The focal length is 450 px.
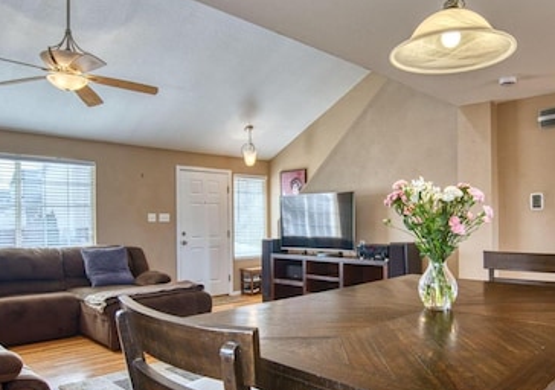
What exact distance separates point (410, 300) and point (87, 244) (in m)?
5.16

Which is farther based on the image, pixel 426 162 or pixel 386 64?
pixel 426 162

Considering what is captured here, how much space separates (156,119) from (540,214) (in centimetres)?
456

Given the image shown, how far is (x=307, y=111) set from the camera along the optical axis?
21.5 feet

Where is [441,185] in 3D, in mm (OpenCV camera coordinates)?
(1912, -102, 5119)

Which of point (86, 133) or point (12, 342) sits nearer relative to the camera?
point (12, 342)

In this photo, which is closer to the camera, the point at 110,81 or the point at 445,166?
the point at 110,81

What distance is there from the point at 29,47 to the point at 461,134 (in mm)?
4097

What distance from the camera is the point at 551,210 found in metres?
3.92

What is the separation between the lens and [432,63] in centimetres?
189

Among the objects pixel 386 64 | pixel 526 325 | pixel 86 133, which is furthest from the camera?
pixel 86 133

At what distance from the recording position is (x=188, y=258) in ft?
22.2

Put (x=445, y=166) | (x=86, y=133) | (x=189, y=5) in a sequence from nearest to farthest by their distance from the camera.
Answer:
(x=189, y=5)
(x=445, y=166)
(x=86, y=133)

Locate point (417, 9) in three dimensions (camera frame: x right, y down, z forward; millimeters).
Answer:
(785, -1018, 2574)

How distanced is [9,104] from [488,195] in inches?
198

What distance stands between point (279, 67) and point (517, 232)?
3.20m

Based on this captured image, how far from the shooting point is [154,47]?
4609 mm

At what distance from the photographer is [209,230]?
7.04 meters

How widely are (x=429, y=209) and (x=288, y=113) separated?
497 centimetres

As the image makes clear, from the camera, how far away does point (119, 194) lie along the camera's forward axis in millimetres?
6283

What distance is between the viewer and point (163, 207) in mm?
6645

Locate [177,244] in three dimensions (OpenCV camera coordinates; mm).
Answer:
(-1473, 764, 6712)

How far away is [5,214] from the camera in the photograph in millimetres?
5487
